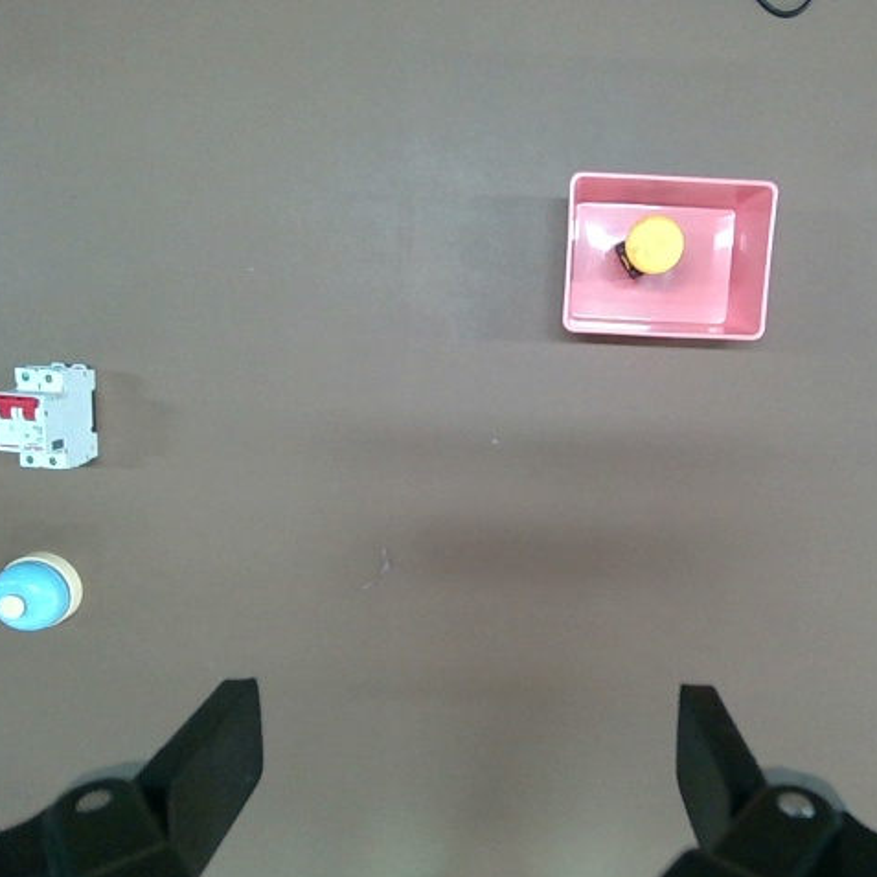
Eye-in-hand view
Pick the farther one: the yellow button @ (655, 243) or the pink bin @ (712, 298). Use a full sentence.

Between the yellow button @ (655, 243) and the pink bin @ (712, 298), the object deeper in the scene is the pink bin.

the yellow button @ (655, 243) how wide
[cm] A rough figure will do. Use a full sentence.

The yellow button @ (655, 243) measures 4 centimetres across.

